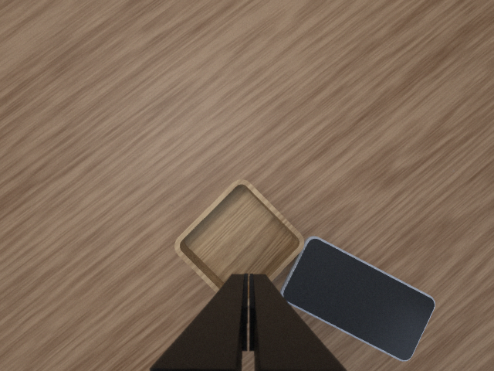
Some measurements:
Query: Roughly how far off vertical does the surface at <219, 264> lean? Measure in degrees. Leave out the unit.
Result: 90
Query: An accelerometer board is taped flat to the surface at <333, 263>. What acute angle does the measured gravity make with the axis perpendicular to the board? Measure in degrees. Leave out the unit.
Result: 0
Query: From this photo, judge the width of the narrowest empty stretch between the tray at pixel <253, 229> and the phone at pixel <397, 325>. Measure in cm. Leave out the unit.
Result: 0.8
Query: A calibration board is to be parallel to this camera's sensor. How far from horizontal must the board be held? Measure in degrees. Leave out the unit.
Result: 4
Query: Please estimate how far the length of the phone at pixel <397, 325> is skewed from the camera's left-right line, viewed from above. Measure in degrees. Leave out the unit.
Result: 28
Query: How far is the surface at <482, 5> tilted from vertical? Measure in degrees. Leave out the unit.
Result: 90
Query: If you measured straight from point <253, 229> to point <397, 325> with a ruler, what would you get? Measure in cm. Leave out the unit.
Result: 17.4
